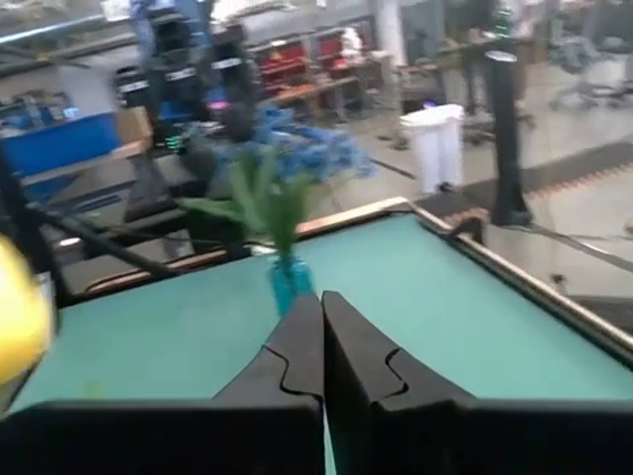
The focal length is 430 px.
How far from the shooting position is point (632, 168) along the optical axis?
10.372 ft

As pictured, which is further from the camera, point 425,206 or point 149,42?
point 425,206

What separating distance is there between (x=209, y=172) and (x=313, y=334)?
401 millimetres

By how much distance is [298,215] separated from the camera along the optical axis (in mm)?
517

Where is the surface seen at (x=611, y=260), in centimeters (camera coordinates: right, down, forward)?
(142.3, 11.2, 217.9)

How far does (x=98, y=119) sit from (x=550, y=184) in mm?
3000

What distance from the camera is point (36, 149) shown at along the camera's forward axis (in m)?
1.97

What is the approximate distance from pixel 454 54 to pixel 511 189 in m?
1.93

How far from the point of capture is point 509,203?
109.08 inches

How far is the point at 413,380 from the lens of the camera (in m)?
0.07

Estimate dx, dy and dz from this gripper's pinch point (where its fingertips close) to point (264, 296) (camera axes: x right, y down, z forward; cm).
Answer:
(-9.1, 8.0, 61.2)

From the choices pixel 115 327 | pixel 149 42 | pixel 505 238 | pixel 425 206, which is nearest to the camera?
pixel 149 42

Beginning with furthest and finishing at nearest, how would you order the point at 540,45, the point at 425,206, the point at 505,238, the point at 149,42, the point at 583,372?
1. the point at 540,45
2. the point at 425,206
3. the point at 505,238
4. the point at 149,42
5. the point at 583,372

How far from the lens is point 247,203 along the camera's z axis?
0.47 metres

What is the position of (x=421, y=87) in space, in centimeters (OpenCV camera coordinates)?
(101.2, -146.0, 426.3)

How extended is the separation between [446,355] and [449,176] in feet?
10.43

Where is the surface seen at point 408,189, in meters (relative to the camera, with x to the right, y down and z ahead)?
(0.757, -0.403, 3.655)

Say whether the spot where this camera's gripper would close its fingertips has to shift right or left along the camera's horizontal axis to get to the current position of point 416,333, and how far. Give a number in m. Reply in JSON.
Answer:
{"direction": "right", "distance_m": 0.126}

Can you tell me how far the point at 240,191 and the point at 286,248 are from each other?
0.10 metres

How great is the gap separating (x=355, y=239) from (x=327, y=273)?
0.424 feet

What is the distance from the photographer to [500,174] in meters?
2.72

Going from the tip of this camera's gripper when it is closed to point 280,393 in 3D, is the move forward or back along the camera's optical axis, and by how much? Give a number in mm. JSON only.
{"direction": "back", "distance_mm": 51}

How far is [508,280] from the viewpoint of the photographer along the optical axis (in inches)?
24.57

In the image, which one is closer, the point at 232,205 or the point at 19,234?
the point at 232,205

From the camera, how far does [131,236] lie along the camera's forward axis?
108.6cm

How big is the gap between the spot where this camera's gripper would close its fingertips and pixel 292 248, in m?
0.43
